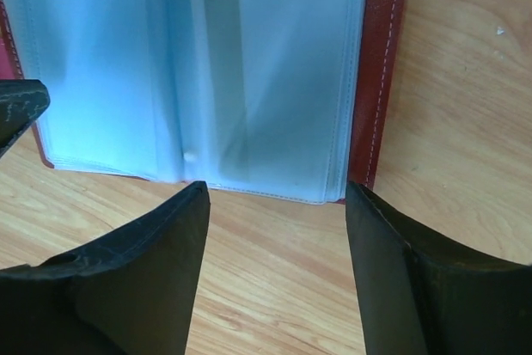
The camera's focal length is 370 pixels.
remaining stroke from the gripper tips to the card holder at (187, 43) (millimeters) = 36
L/R of the card holder at (187, 43) w.r.t. gripper = left
